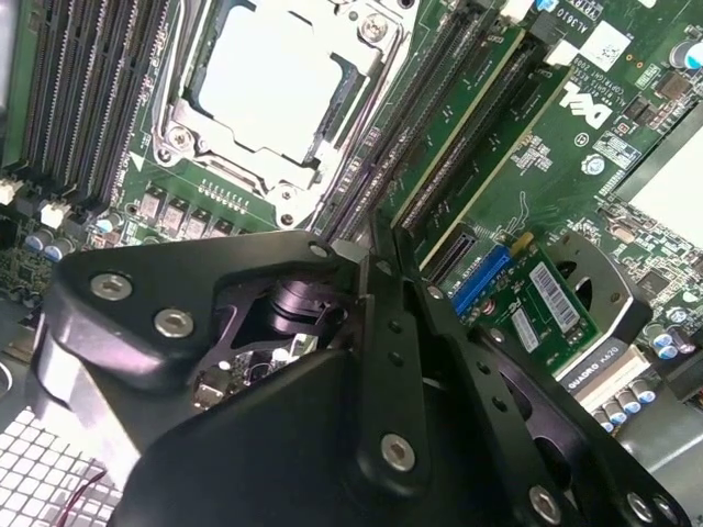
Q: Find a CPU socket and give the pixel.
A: (265, 70)
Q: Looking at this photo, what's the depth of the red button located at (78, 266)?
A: Not visible.
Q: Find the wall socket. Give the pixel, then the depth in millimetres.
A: Not in this picture.
